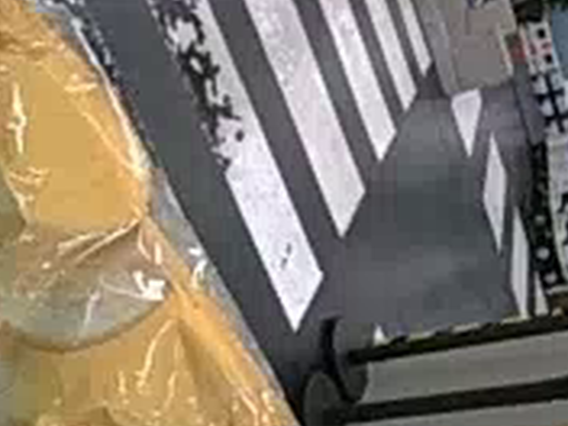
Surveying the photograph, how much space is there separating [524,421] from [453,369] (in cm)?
44.6

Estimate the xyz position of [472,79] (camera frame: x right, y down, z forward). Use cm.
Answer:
(157.8, -113.1, 621.3)

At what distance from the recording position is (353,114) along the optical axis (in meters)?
3.674

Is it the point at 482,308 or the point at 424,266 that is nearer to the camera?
the point at 424,266

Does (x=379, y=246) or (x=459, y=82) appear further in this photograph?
(x=459, y=82)

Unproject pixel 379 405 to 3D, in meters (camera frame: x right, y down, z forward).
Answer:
(0.306, 0.632, 2.317)

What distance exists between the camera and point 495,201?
720.2cm

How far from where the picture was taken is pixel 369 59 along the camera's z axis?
13.905 feet

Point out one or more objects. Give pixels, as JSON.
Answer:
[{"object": "snack bag", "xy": [59, 162]}]

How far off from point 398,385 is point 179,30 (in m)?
1.594

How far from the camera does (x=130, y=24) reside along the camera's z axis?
6.521 ft

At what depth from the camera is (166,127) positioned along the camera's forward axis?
2020 millimetres

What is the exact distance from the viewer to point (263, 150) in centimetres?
259.7

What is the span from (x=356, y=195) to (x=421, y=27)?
2.949 meters

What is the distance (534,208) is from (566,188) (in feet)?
2.647

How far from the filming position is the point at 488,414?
2381 millimetres

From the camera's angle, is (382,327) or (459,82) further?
(459,82)

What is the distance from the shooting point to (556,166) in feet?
36.253
